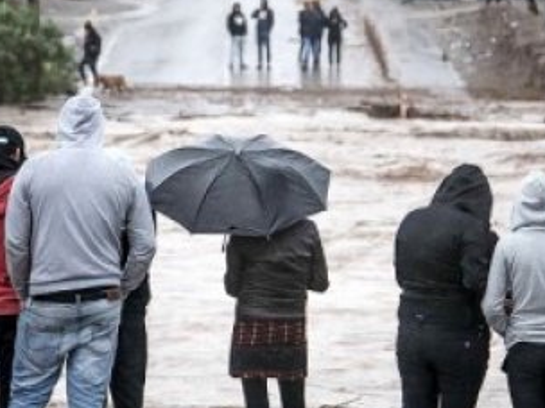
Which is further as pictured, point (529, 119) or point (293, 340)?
point (529, 119)

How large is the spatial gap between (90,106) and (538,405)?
231 centimetres

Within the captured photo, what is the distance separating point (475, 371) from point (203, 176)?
5.70 ft

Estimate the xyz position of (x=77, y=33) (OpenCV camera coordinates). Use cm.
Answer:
(-476, -419, 5756)

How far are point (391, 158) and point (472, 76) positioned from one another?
18190 millimetres

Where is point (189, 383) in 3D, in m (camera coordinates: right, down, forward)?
(-0.62, 1.33, 17.33)

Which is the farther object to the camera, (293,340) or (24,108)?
(24,108)

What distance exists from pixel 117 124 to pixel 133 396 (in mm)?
25687

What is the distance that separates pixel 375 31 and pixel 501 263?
48.4 metres

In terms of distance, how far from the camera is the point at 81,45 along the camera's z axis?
165 ft

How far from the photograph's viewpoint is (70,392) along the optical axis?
10.1 m

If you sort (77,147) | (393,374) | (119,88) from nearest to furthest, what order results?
1. (77,147)
2. (393,374)
3. (119,88)

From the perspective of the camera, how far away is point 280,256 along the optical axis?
1091cm

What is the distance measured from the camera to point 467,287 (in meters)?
10.1

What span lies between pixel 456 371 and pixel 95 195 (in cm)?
176

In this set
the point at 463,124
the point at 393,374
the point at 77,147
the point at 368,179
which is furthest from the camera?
the point at 463,124

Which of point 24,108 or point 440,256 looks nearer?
point 440,256

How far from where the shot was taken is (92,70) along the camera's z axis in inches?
1827

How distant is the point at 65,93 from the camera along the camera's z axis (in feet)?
135

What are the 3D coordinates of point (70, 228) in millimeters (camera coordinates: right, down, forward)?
(-854, 103, 9938)

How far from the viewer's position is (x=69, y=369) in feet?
33.4

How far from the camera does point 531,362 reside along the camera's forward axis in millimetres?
9989

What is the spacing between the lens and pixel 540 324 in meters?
9.93
